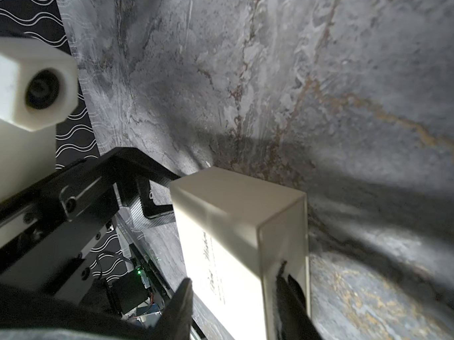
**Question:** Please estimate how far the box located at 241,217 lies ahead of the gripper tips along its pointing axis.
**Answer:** around 13 millimetres

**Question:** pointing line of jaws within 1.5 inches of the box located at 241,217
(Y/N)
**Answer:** Y

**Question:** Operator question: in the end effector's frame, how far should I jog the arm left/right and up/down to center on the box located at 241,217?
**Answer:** 2 millimetres to the right and 27 millimetres up

